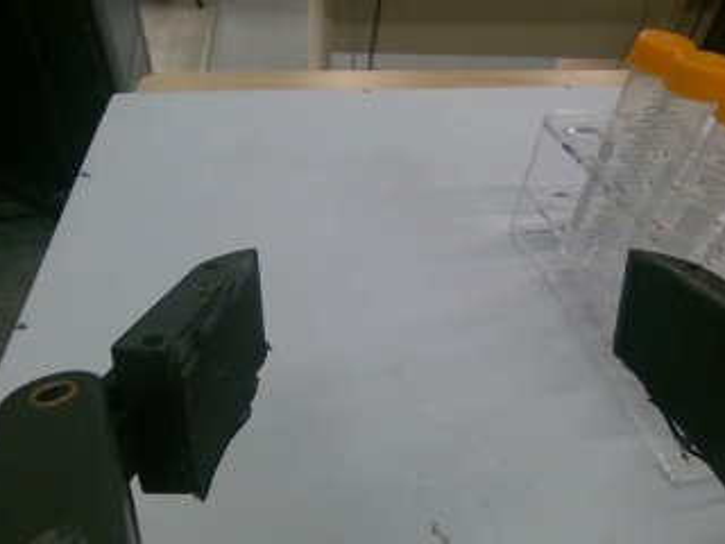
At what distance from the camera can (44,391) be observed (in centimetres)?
6.4

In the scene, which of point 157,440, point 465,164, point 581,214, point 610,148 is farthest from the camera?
point 465,164

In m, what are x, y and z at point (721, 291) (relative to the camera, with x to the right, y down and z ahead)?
(0.057, 0.003, 0.075)

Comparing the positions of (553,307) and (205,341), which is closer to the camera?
(205,341)

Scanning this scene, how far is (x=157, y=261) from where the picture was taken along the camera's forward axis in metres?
0.25

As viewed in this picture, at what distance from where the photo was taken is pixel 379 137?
0.36m

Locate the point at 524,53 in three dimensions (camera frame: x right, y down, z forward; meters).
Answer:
(0.542, -0.730, 1.610)

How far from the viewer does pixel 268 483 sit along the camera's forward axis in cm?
16.8

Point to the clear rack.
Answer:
(576, 239)

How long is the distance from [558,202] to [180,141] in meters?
0.26

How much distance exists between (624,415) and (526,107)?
30.8 cm

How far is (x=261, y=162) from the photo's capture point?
32.7 centimetres

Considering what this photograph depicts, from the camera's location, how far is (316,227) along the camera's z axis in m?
0.28

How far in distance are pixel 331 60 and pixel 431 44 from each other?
12.65 inches

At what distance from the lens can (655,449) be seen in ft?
0.59

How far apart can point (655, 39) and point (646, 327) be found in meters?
0.14

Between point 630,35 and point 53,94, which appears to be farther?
point 630,35

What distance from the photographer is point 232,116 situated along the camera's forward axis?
0.37 meters
